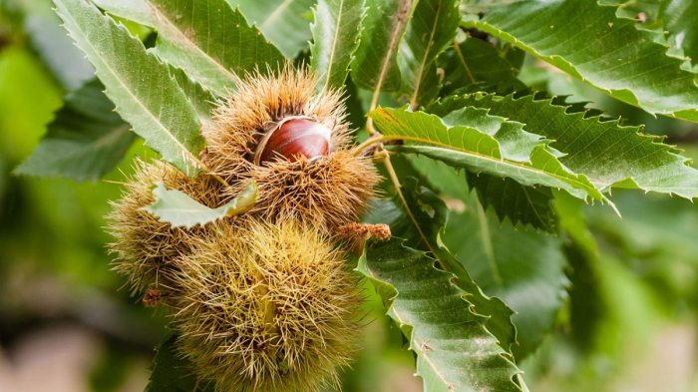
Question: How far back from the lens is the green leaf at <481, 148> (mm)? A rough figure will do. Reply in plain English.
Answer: The camera is 378 mm from the green leaf at <481, 148>.

